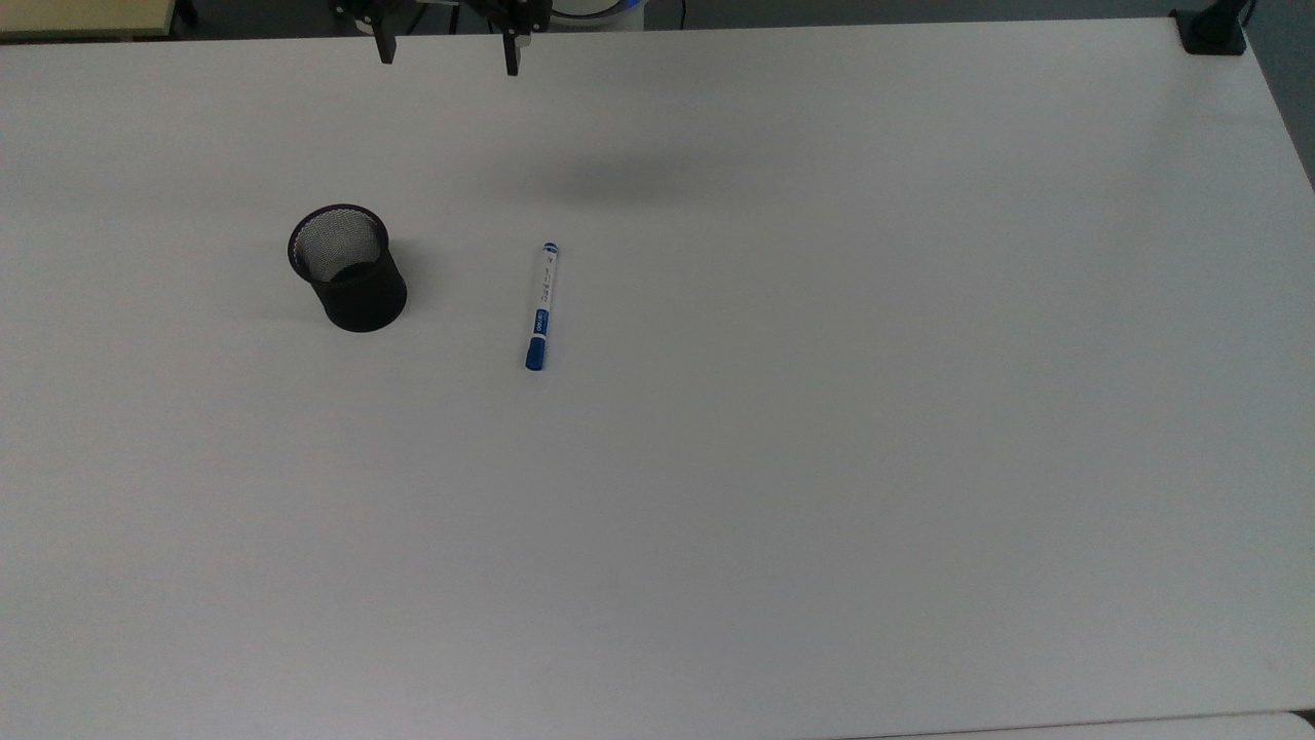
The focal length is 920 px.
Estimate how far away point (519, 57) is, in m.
0.664
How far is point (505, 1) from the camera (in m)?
0.640
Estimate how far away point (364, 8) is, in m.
0.629
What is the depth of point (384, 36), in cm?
65.9
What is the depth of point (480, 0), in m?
0.610
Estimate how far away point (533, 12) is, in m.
0.621
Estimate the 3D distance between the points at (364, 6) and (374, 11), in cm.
0.7
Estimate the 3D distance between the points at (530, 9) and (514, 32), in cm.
2.4
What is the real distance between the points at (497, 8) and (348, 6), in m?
0.105
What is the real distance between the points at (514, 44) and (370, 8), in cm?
9.9
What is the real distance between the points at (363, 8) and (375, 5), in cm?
1.0
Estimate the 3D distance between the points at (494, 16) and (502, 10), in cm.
0.8
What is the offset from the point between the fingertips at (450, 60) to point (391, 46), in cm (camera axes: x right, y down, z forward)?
-4.2, -0.8, -0.5
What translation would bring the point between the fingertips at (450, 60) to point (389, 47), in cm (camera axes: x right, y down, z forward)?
-4.3, -0.6, -0.8
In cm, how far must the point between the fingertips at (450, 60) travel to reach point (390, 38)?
4.5
